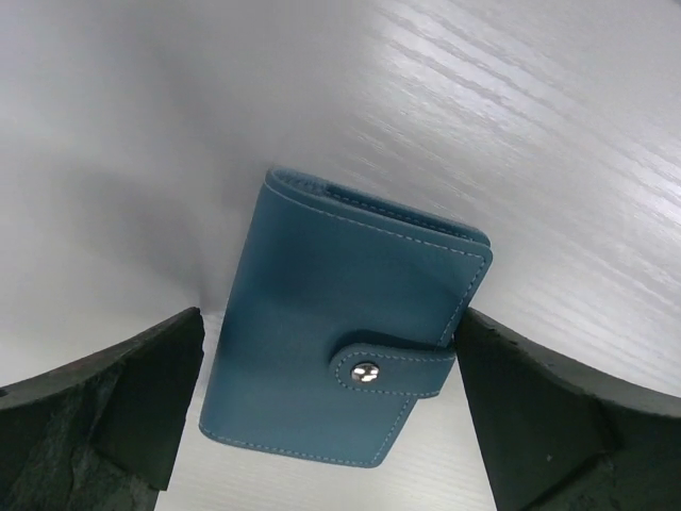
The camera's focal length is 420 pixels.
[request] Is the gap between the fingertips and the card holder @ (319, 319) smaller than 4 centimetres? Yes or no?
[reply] yes
